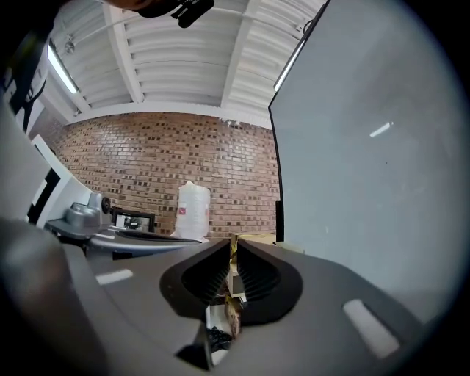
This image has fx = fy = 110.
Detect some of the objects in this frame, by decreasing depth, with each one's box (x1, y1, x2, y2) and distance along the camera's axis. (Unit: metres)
- white plastic wrapped roll: [173, 181, 210, 241], 0.841 m
- black metal frame: [268, 0, 330, 242], 0.446 m

